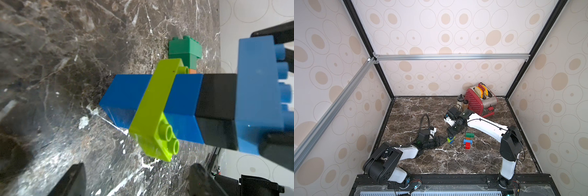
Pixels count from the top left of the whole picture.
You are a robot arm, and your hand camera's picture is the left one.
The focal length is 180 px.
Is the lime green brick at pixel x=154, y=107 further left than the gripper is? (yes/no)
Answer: No
